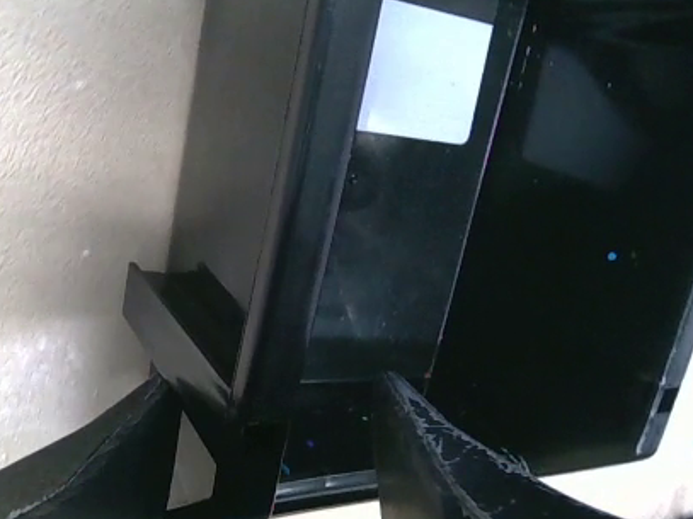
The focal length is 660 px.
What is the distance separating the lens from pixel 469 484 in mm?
83

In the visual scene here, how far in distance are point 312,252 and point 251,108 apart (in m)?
0.039

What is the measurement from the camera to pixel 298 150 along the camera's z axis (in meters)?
0.101

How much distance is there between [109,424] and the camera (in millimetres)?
105

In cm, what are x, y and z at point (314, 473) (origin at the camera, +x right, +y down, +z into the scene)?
(-0.8, 5.3, 16.1)

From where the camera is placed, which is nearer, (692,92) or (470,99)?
(692,92)

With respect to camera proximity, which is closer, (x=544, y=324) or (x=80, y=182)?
(x=80, y=182)

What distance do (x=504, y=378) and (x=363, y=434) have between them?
1.93 inches

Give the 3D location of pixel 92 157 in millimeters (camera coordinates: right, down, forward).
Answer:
(-60, -24, 154)

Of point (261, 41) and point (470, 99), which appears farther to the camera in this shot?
point (470, 99)

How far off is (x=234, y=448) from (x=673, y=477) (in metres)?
0.316

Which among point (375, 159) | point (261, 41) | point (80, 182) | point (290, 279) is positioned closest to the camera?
point (290, 279)

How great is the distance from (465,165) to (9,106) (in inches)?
5.03

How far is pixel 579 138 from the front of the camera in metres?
0.187

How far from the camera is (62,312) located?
161 mm

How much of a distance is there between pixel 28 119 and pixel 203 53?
4.3 cm

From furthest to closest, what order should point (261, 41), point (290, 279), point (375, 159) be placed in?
1. point (375, 159)
2. point (261, 41)
3. point (290, 279)

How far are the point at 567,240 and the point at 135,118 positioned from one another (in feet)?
0.394

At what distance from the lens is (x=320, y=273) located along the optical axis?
10.9 centimetres

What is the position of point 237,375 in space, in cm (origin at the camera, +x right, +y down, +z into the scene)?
(-1.8, 1.9, 10.9)

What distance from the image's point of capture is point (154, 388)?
12.7cm

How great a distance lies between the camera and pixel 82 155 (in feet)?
0.502

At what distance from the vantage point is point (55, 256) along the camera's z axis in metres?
0.156
